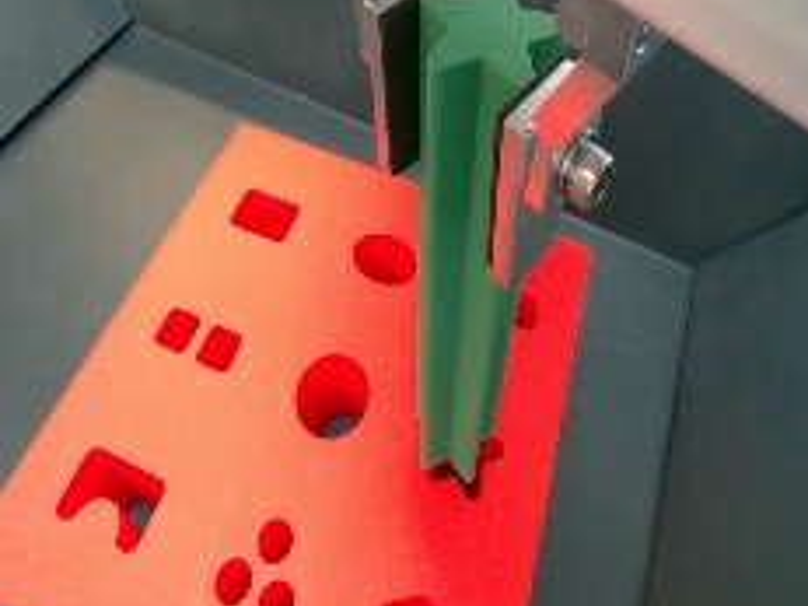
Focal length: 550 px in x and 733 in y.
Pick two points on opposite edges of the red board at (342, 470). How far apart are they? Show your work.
Physical size ~ 22.8 cm
Edge pixels: (77, 371), (536, 543)
Apparent size = sqrt((536 - 77)**2 + (543 - 371)**2) = 490 px
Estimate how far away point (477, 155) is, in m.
0.141
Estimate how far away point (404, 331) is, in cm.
28.4
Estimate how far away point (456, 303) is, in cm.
17.4
